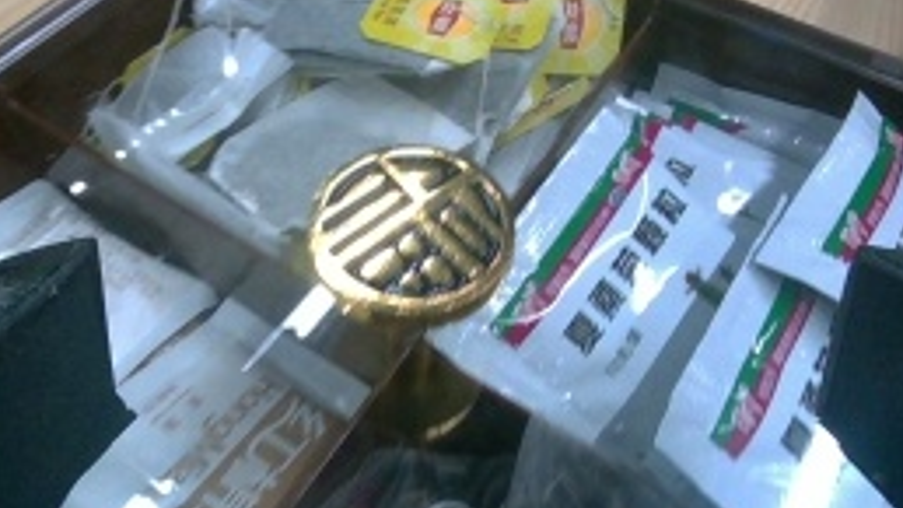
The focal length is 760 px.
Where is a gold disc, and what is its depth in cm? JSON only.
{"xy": [414, 218], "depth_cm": 11.9}
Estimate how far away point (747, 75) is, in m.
0.206
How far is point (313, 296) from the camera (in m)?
0.168
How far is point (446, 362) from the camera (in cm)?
14.8
